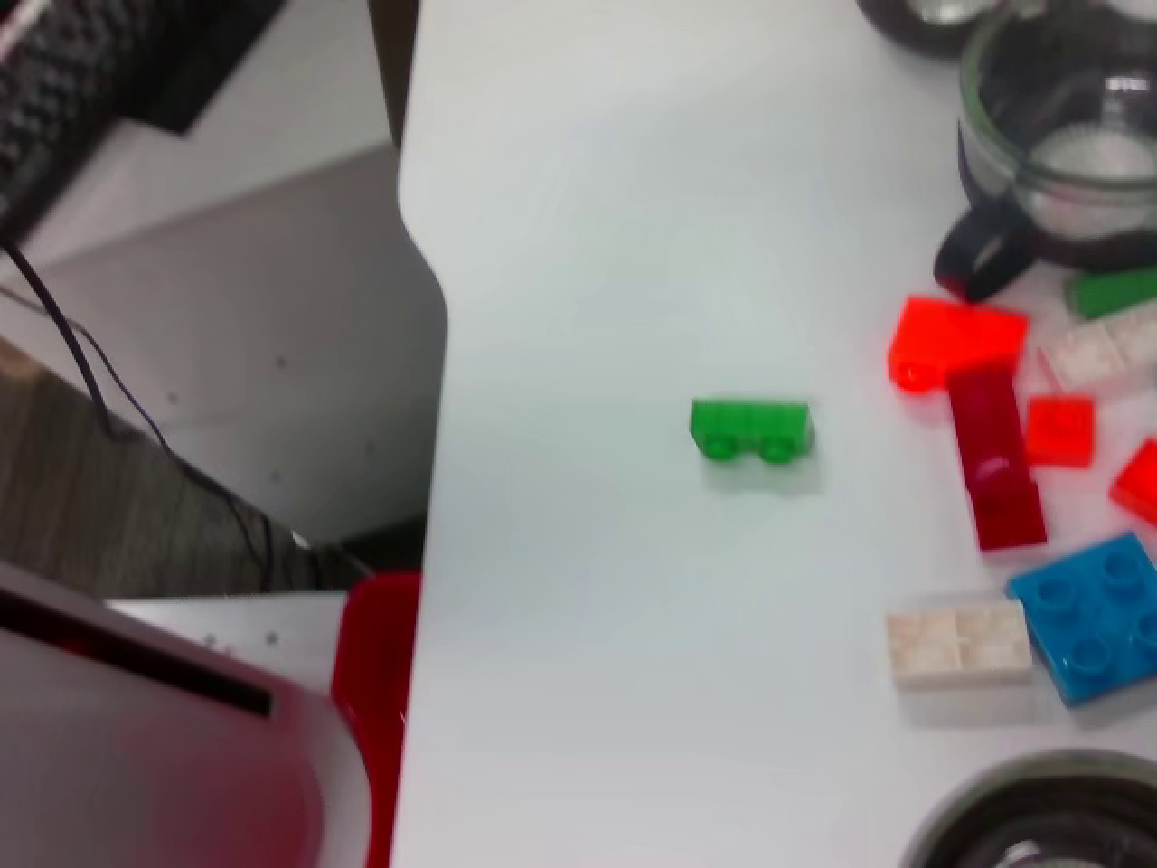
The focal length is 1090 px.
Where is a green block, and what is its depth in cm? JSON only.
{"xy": [751, 429], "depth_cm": 29.8}
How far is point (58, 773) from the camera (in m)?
0.485
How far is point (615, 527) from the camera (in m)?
0.309
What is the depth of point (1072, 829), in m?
0.245
